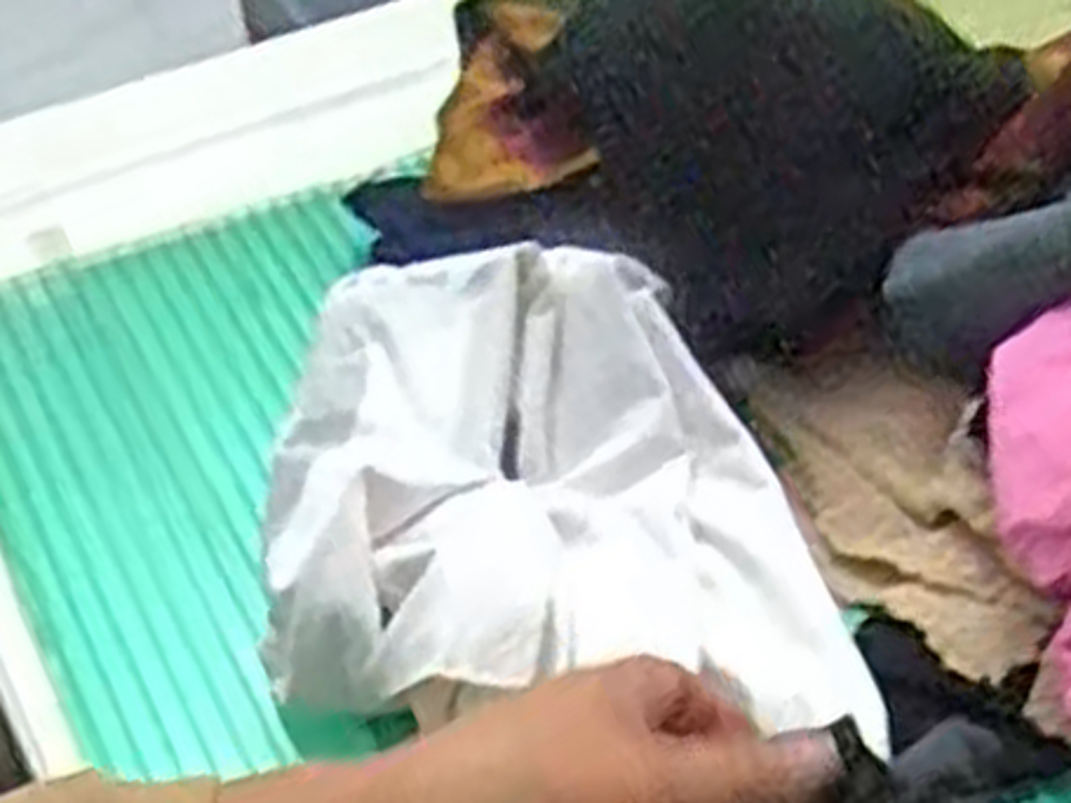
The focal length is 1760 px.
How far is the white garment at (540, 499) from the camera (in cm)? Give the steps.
Edges: (262, 659), (866, 663)
True span ≈ 21.3 cm
Apparent span = √((866 − 262)² + (663 − 659)²) = 604 px
Distance = focal length × true span ÷ apparent span = 1760 × 21.3 ÷ 604 = 62.1 cm
